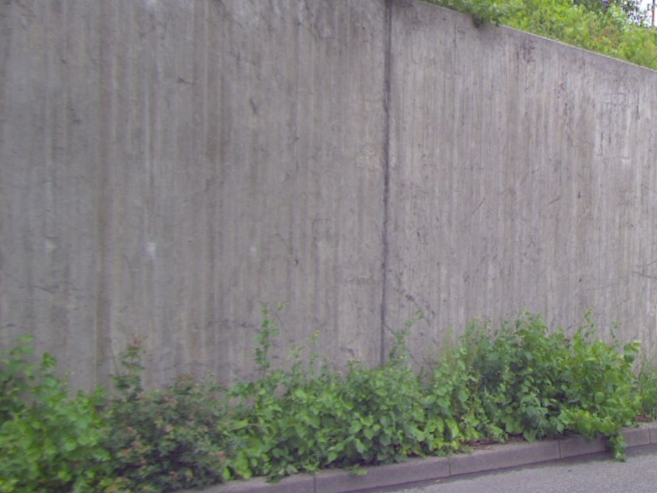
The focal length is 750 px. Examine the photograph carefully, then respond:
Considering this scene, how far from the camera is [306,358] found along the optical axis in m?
5.80

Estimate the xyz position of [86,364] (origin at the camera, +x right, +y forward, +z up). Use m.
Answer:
(-1.70, 5.90, -0.82)

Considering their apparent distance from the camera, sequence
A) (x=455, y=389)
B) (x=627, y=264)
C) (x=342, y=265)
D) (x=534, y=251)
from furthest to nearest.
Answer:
(x=627, y=264), (x=534, y=251), (x=342, y=265), (x=455, y=389)

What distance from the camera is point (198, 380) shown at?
5.91 meters

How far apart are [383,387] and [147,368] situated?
1.84m

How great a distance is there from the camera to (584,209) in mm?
7552

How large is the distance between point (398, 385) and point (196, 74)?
2.73 metres

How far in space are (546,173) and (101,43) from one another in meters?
4.09

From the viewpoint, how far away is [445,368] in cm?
558

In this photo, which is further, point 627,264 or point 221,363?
point 627,264

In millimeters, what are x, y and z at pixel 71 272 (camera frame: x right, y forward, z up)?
(-1768, 5811, -181)

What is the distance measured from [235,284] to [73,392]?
1.33 meters

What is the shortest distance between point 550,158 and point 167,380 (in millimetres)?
4307

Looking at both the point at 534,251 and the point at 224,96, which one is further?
the point at 534,251

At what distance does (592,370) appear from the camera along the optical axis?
615 cm

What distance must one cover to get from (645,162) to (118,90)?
539cm

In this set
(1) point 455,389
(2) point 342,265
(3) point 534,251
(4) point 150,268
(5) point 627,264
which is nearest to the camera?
(1) point 455,389

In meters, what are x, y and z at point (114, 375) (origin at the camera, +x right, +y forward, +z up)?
(-1.28, 4.99, -0.77)

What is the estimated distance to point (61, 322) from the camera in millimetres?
5813

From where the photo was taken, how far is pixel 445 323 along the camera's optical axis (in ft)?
20.4

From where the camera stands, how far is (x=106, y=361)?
5.85 metres

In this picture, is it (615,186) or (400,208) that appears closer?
(400,208)

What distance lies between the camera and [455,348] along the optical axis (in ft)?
18.0
